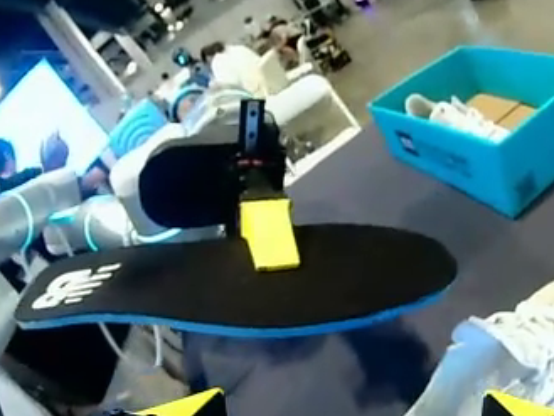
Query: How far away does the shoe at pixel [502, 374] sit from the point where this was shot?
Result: 0.240 m
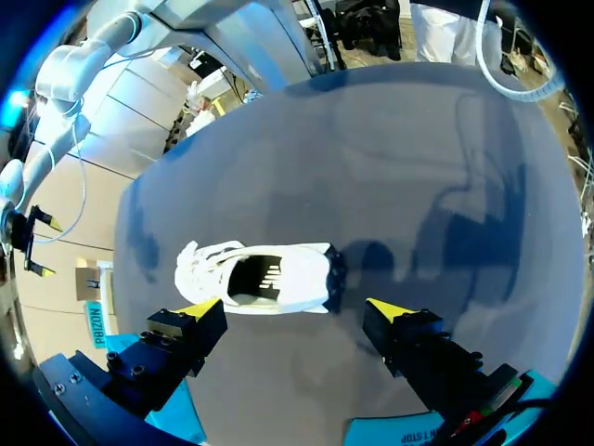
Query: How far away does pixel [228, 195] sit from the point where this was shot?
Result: 0.354 m
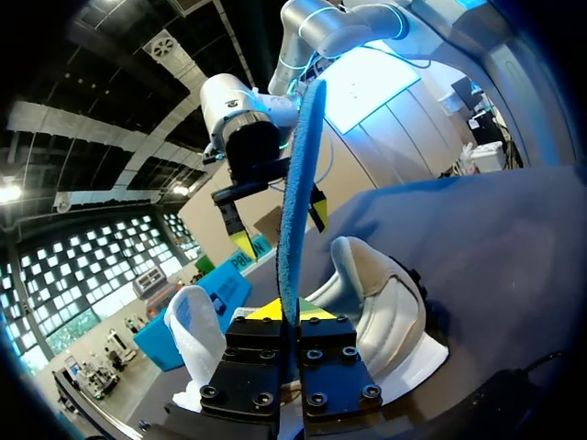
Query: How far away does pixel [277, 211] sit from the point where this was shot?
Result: 1.521 m
